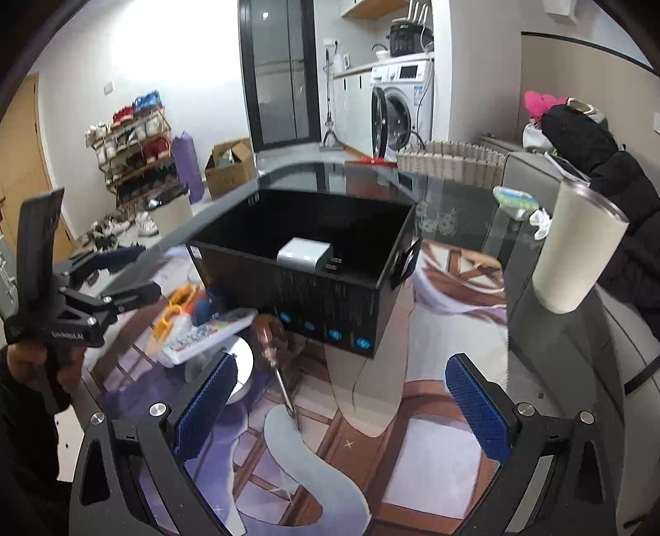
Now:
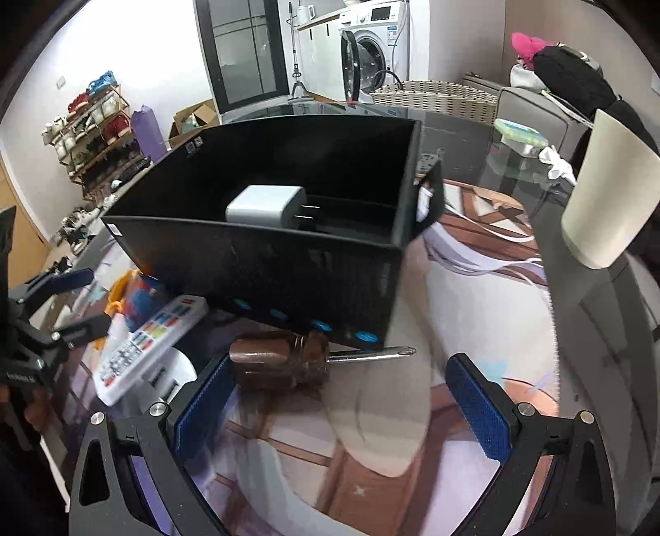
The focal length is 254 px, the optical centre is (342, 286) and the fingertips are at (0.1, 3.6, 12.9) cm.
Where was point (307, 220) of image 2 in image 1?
[333, 269]
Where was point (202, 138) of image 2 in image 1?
[259, 195]
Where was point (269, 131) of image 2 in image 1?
[308, 201]
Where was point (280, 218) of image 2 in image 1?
[315, 265]
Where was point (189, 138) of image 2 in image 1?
[249, 192]
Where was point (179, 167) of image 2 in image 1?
[239, 213]
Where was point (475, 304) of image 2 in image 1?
[442, 335]
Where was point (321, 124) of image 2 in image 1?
[346, 203]
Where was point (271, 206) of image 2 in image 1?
[309, 255]
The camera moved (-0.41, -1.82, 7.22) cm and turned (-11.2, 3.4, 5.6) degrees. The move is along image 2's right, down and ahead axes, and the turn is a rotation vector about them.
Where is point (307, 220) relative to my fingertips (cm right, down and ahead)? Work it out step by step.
Match in image 1: (333, 269)
Lens distortion: small
Without the rotation = (333, 269) rotated by (11.2, -3.4, -5.6) degrees = (313, 219)
Shift in x = 313 - 307 = 6 px, too small to triangulate
Estimated depth ≈ 16.3 cm
Right of the camera = (x - centre x) * depth / focal length = (307 - 342) * 16.3 / 254 = -2.2 cm
Down from the camera = (y - centre y) * depth / focal length = (220 - 286) * 16.3 / 254 = -4.2 cm
From the fingertips = (right, down, depth) - fingertips = (-2.2, -4.2, 16.3) - (0.1, 3.6, 12.9) = (-2.3, -7.8, 3.4) cm
Is that point where the fingertips would close? no
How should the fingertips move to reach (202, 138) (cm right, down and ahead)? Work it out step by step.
Match in image 1: (259, 195)
Lens distortion: too large to triangulate
Estimated depth ≈ 16.2 cm
Right of the camera ≈ -11.7 cm
Down from the camera ≈ -12.4 cm
From the fingertips = (right, down, depth) - fingertips = (-11.7, -12.4, 16.2) - (0.1, 3.6, 12.9) = (-11.8, -16.0, 3.3) cm
Is that point where the fingertips would close? no
